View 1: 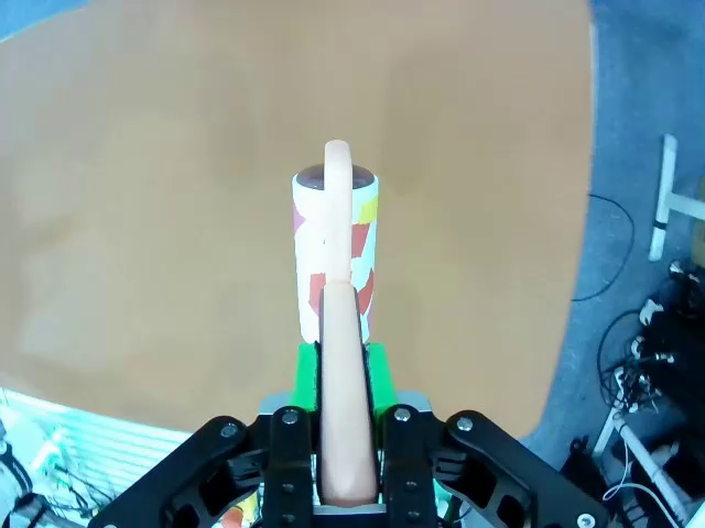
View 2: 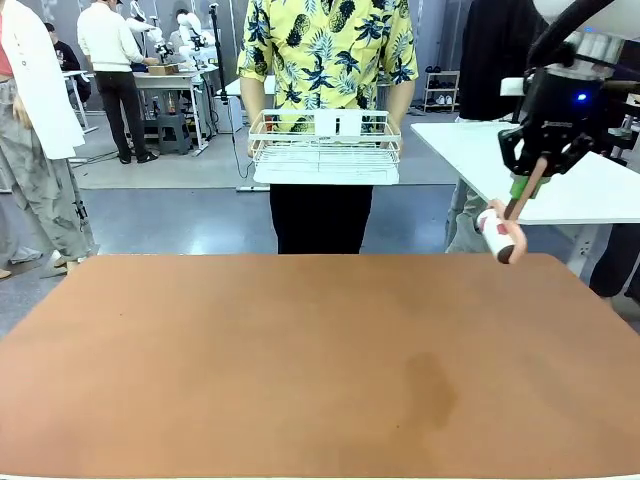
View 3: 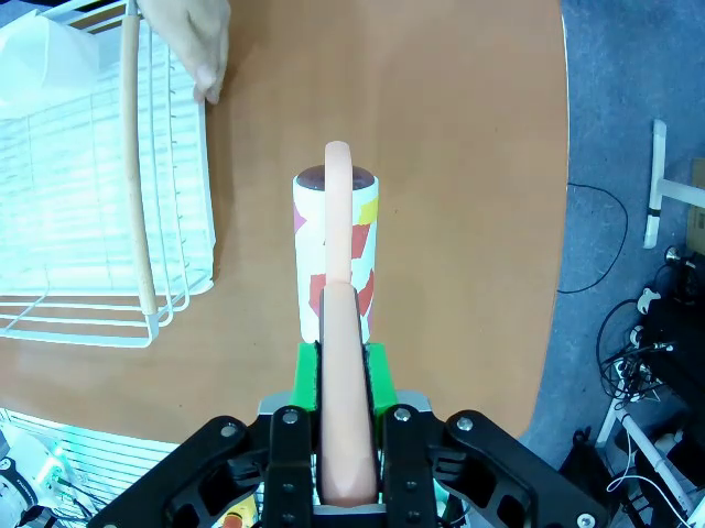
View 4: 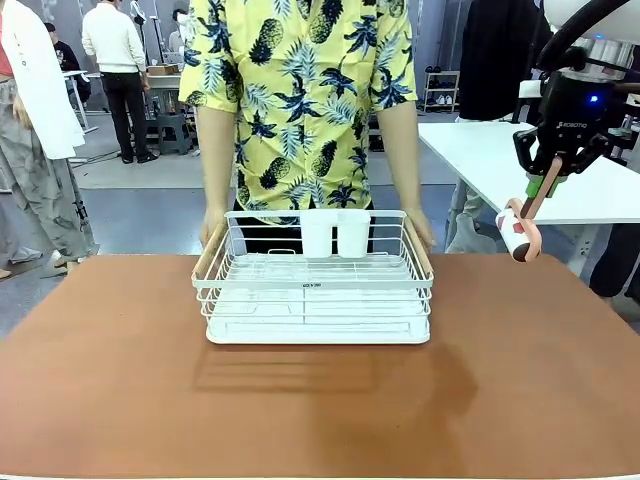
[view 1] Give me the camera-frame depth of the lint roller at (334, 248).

6.7 in.

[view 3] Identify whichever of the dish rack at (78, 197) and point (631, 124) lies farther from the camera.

Point (631, 124).

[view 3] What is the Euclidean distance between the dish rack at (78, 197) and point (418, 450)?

19.3 in.

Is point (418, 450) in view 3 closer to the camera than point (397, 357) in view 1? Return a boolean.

True

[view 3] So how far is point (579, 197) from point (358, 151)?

44.2 in.

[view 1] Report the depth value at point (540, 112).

14.2 in.

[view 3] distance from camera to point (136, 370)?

18.4 in.

